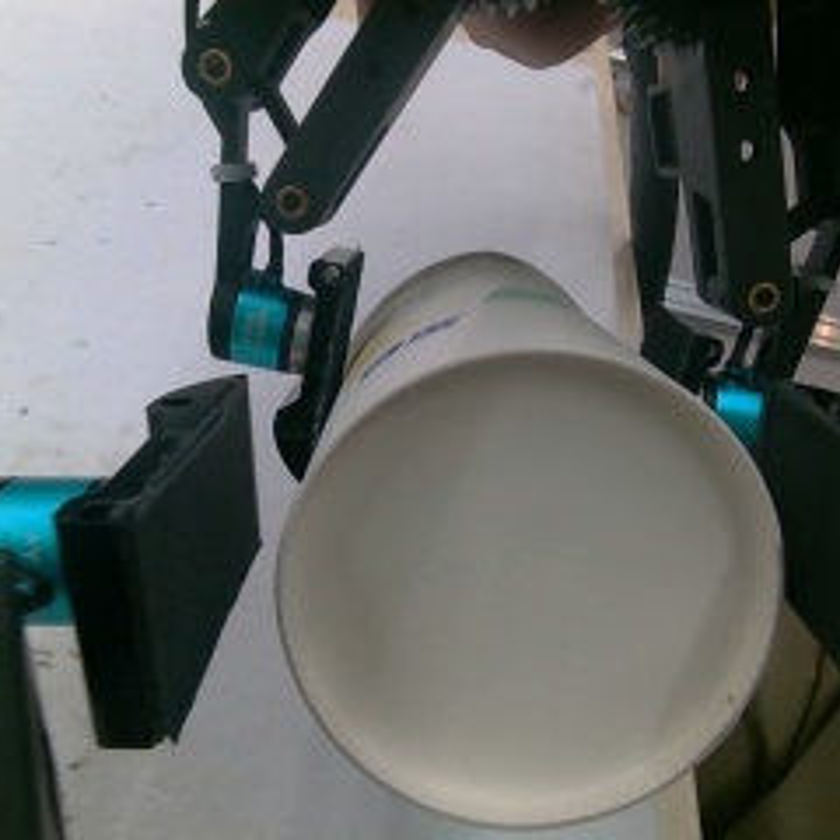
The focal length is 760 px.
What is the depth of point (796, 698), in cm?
30.6
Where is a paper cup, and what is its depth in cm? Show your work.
Location: (530, 551)
Endpoints: (354, 761), (666, 378)
Size in pixels = sqrt((666 - 354)^2 + (761 - 378)^2) = 494 px
True size ≈ 4.8 cm
Depth = focal length * true size / size in pixels = 760 * 4.8 / 494 = 7.4 cm
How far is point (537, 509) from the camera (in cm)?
7.2
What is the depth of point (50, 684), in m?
0.188
